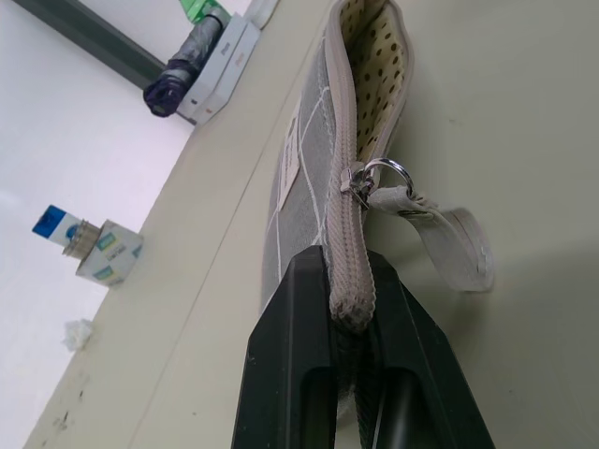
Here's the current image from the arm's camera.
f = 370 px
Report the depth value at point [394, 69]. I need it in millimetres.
129 millimeters
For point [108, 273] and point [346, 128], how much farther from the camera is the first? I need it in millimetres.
415 millimeters
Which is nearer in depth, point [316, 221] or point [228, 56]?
point [316, 221]
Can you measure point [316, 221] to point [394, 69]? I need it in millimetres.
63 millimeters
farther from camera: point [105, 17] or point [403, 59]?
point [105, 17]
